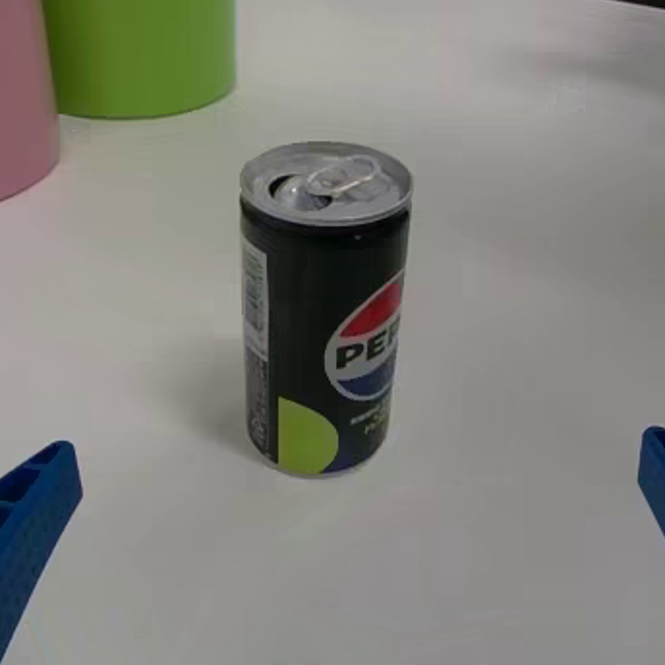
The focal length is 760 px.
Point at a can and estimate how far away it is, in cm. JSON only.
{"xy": [325, 252], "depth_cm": 21.2}
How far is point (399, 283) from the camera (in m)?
0.236
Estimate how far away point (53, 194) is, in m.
0.417
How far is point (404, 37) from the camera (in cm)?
70.1
